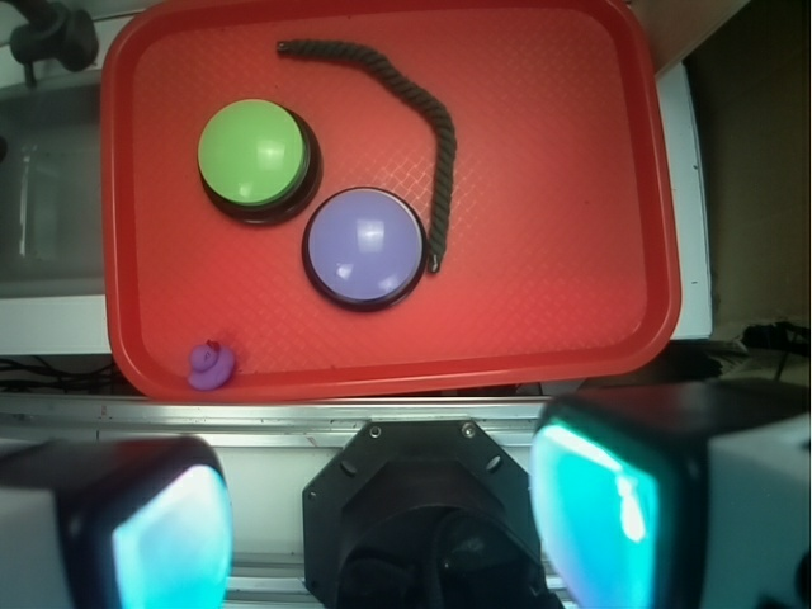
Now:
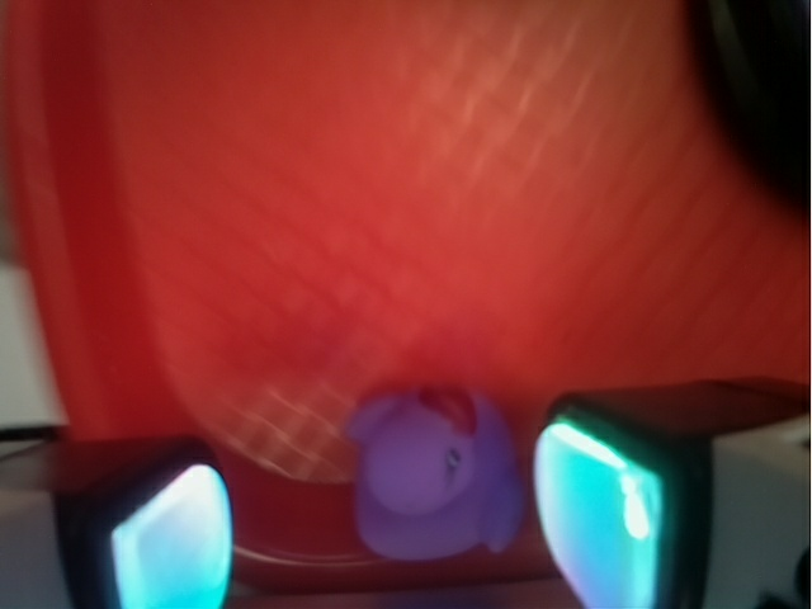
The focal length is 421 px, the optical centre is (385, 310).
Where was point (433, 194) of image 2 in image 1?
[225, 297]
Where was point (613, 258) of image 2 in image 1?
[279, 322]
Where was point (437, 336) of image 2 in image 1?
[222, 342]
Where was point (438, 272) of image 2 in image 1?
[225, 321]
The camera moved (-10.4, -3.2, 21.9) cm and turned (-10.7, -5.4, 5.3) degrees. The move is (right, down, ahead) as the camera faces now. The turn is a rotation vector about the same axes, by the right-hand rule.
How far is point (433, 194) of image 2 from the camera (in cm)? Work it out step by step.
Same point in image 1: (225, 297)
Lens distortion: small
With the camera's turn undone = (225, 297) rotated by (10.7, 5.4, -5.3) degrees = (262, 232)
Disparity in x = 262 - 433 = -171 px
Pixels from centre = 262 - 385 = -123 px
Depth = (focal length * move right - pixels from centre * move ahead) / disparity = (421 * (-10.4) - (-123) * 21.9) / (-171) = (-4378.4 - (-2693.7)) / (-171) = -1684.7 / (-171) = 9.9 cm
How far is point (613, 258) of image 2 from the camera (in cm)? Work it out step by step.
Same point in image 1: (279, 322)
Lens distortion: small
With the camera's turn undone = (279, 322) rotated by (10.7, 5.4, -5.3) degrees = (317, 251)
Disparity in x = 317 - 613 = -296 px
Pixels from centre = 317 - 385 = -68 px
Depth = (focal length * move right - pixels from centre * move ahead) / disparity = (421 * (-10.4) - (-68) * 21.9) / (-296) = (-4378.4 - (-1489.2)) / (-296) = -2889.2 / (-296) = 9.8 cm
